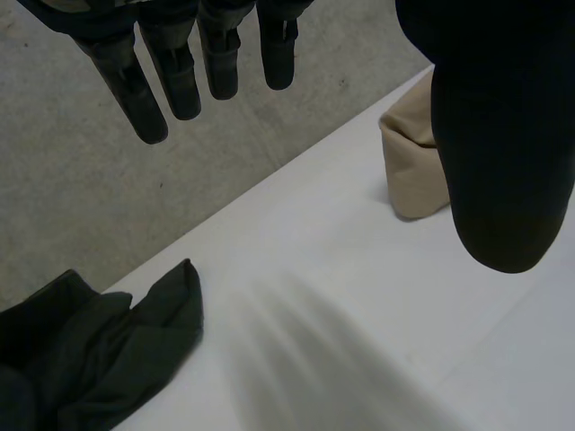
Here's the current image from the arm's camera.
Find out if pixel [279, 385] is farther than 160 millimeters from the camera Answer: Yes.
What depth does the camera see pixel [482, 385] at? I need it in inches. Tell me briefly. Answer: The z-distance from the camera to pixel [482, 385] is 7.1 inches.
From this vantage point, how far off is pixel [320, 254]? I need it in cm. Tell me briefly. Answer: The distance between the lens and pixel [320, 254] is 35.7 centimeters.
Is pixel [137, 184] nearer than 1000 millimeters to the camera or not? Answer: Yes.
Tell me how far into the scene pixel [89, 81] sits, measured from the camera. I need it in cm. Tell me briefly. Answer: From where the picture was taken, pixel [89, 81] is about 55.3 centimeters away.
